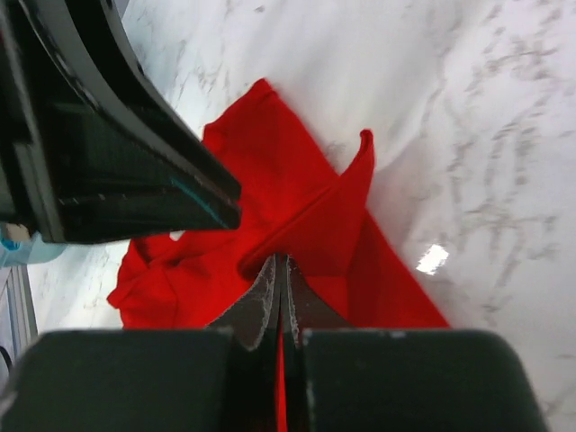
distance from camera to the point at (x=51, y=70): 12.1 centimetres
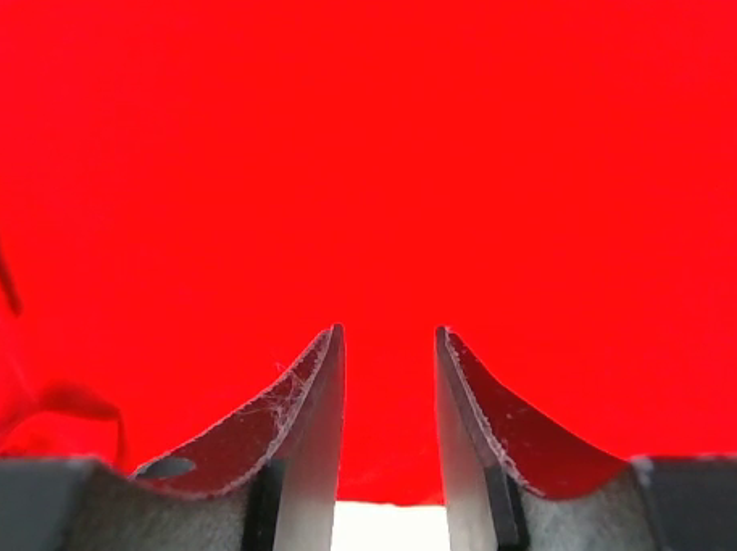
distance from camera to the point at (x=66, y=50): 27.4 centimetres
